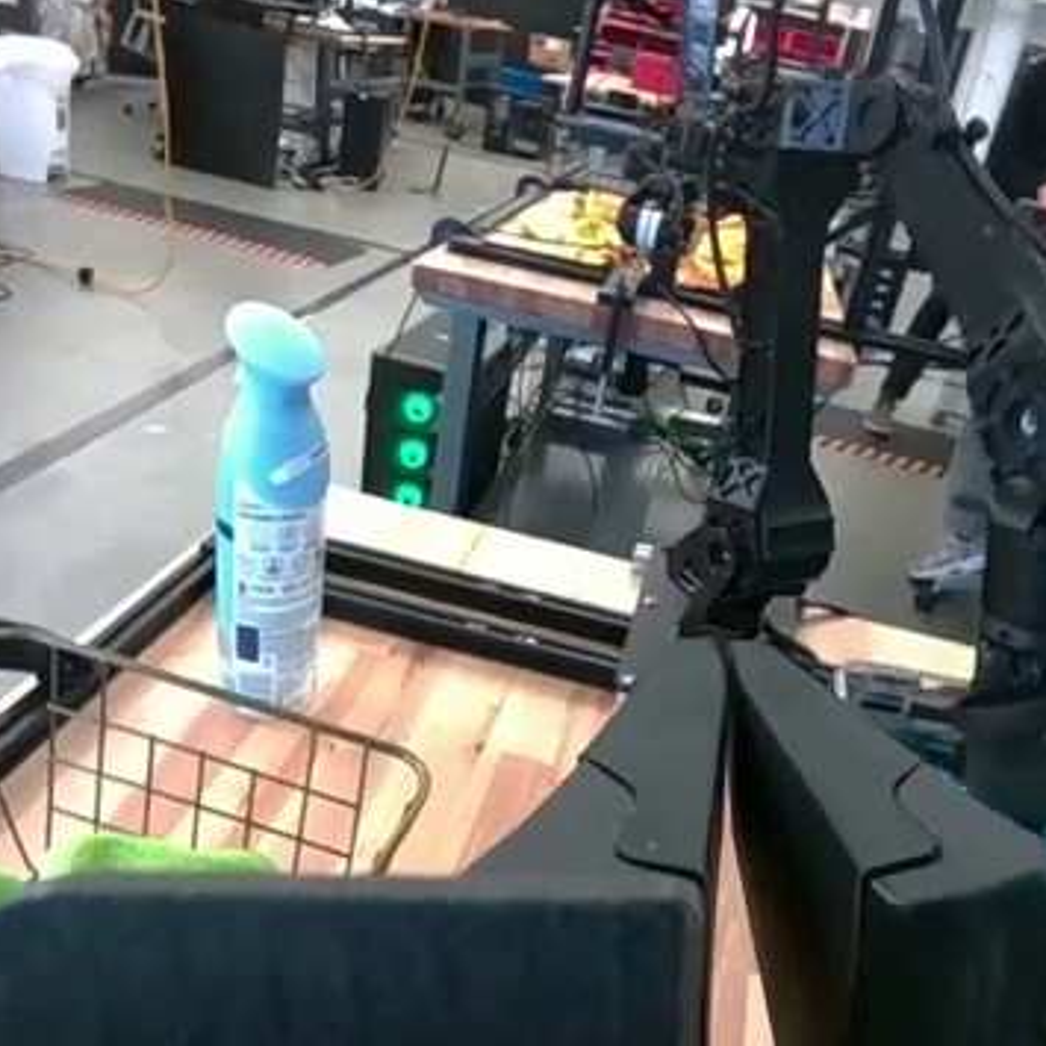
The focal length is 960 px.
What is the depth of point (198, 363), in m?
3.242
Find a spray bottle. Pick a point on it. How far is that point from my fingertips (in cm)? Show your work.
Where the fingertips would meet: at (730, 690), depth ~ 11.0 cm
Spray bottle: at (272, 452), depth ~ 50.8 cm
Forward = object depth - fingertip depth = 50.8 - 11.0 = 39.8 cm
Right of the fingertips ~ -20.7 cm
Down from the fingertips ~ -5.7 cm
Distance = sqrt(forward**2 + right**2 + down**2) = sqrt(39.8**2 + (-20.7)**2 + (-5.7)**2) = 45.2 cm
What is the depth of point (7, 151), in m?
4.539
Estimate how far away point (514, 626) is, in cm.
71.3
